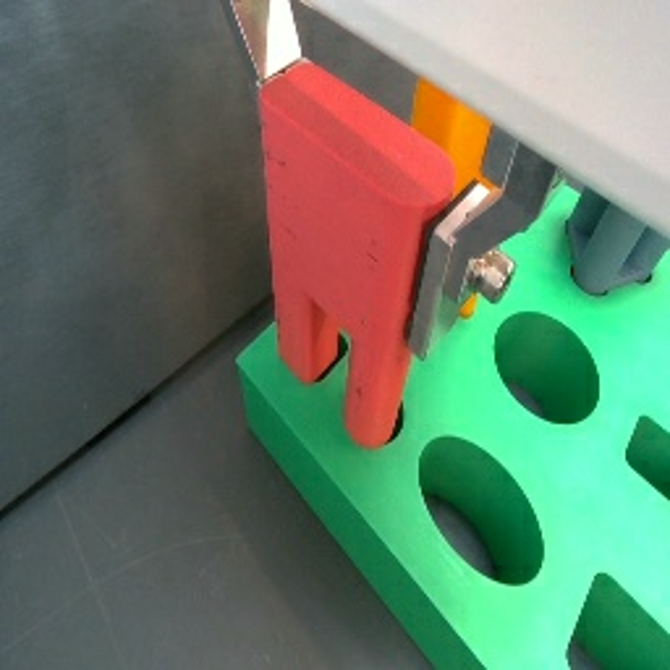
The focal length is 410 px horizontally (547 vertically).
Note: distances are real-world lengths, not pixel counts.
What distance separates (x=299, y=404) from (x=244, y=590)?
0.246 feet

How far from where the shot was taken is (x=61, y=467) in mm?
225

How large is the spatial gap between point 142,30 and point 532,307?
24.8cm

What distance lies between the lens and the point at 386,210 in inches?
4.44

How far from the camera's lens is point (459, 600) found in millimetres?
153

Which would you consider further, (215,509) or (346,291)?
(215,509)

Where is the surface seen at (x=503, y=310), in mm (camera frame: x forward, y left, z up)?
(223, -96, 11)

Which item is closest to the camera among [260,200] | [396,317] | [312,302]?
[396,317]

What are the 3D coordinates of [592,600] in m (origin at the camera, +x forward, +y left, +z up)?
(0.172, -0.113, -0.084)

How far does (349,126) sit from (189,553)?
0.564 feet

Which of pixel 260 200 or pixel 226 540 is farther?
pixel 260 200

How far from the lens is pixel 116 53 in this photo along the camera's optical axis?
0.734 feet

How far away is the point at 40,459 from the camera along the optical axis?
0.21m

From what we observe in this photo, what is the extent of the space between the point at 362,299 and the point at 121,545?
0.16 meters

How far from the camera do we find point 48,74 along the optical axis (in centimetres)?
20.8

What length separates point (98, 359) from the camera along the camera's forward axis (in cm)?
22.6

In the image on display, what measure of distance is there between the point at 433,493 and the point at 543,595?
0.229 feet

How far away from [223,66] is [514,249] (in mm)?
199

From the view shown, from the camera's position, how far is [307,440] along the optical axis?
7.19 inches

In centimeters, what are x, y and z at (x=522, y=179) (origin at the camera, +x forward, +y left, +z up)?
(9.0, -4.3, 2.6)

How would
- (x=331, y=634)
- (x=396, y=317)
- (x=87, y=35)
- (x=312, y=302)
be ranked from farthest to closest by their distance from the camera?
(x=87, y=35)
(x=331, y=634)
(x=312, y=302)
(x=396, y=317)

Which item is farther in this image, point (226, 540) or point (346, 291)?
point (226, 540)

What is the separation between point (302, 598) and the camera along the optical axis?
0.20 metres
